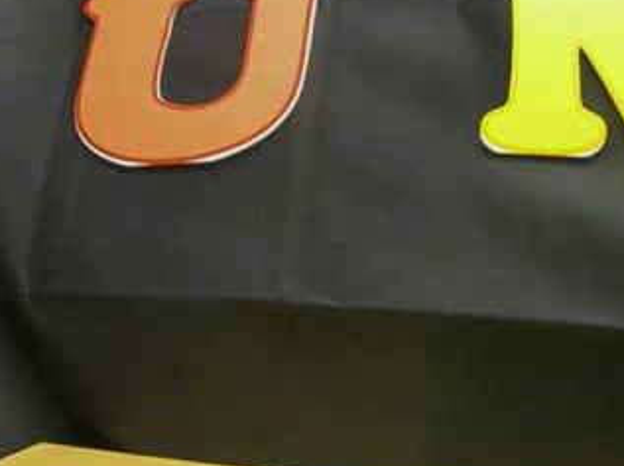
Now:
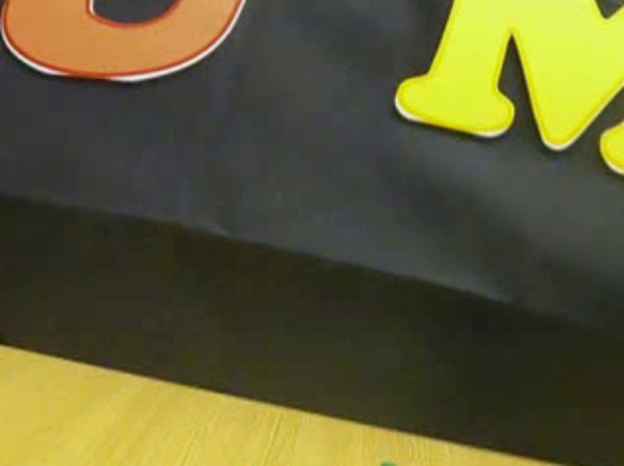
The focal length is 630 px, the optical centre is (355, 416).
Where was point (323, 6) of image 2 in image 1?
[385, 54]
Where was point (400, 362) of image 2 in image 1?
[548, 416]
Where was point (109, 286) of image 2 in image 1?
[225, 371]
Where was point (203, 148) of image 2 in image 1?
[297, 216]
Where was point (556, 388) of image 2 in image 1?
out of view
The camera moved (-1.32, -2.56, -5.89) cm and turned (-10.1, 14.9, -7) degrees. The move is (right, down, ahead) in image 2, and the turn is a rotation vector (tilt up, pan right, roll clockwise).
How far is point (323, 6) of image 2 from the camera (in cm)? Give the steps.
Match in image 1: (385, 54)
Lens distortion: too large to triangulate
Depth by eye ≈ 50.3 cm
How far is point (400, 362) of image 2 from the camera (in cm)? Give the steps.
Match in image 1: (548, 416)
Lens distortion: too large to triangulate
Depth by eye ≈ 61.9 cm
